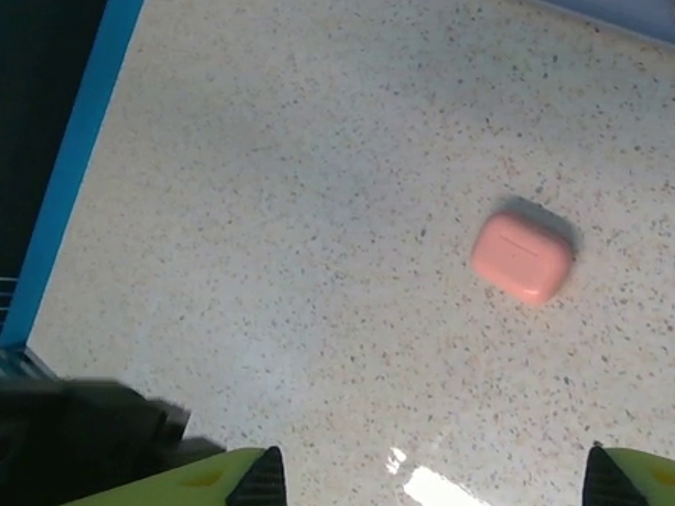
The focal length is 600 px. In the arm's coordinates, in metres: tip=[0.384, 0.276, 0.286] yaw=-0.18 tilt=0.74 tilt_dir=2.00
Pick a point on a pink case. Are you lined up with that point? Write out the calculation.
Pink case: at (521, 256)
Where the gripper would land, going straight down: (657, 369)
Gap right in the picture ≈ -0.070 m
Gap up in the picture ≈ 0.067 m
Picture right, in the arm's axes = (cos(yaw), sin(yaw)) = (cos(-0.18), sin(-0.18)) = (0.984, -0.179)
Picture up, in the arm's axes = (-sin(yaw), cos(yaw)) = (0.179, 0.984)
Move = gap right × picture right + gap up × picture up = -0.070 × (0.984, -0.179) + 0.067 × (0.179, 0.984) = (-0.057, 0.078) m
New position = tip + move = (0.384, 0.276) + (-0.057, 0.078) = (0.327, 0.354) m
Length of the move = √((-0.057)² + 0.078²) = 0.097 m
Lined up (within 0.02 m)? 0.097 ≥ 0.02, so no
